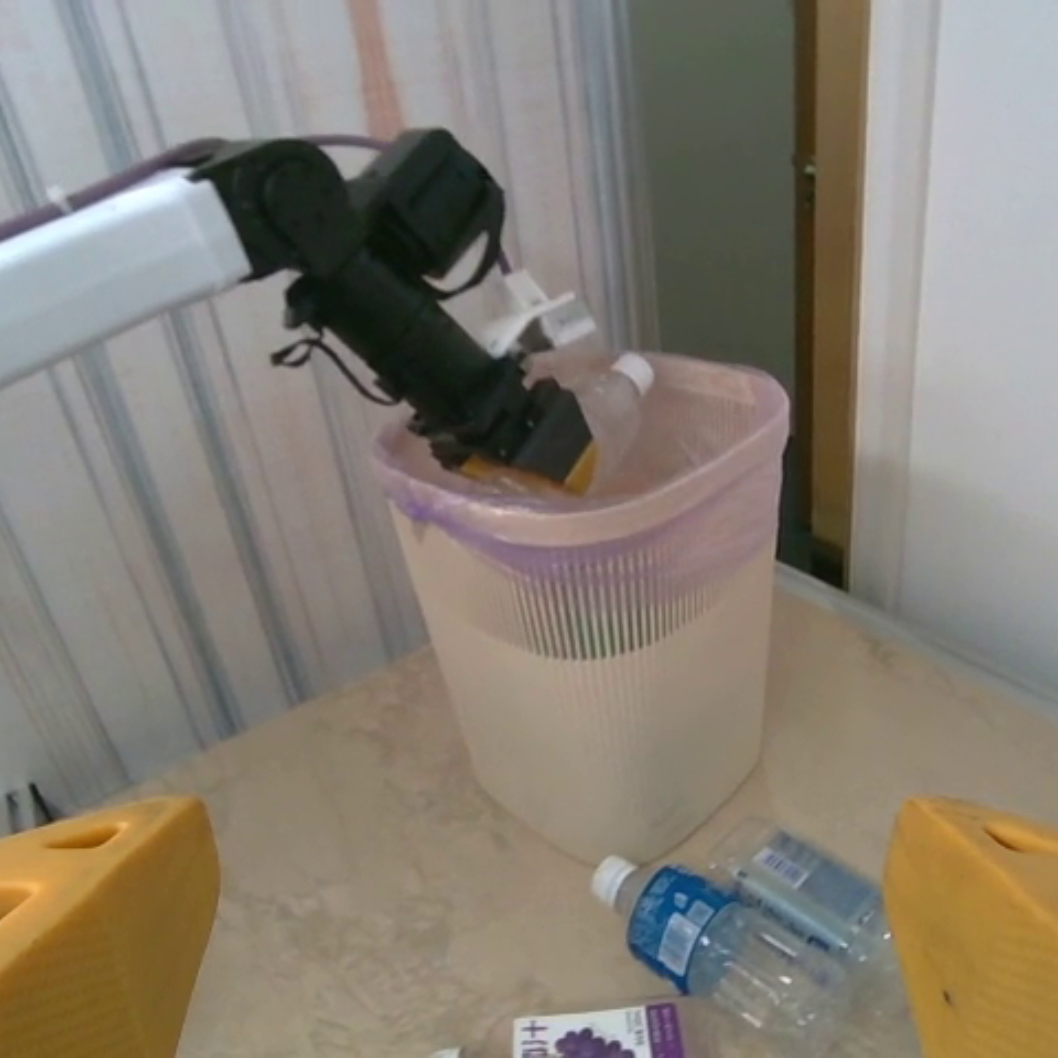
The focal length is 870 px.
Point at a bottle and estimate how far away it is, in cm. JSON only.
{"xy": [697, 937], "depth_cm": 50.2}
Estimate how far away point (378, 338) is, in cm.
46.5
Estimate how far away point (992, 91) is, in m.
0.655
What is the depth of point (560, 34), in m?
0.845
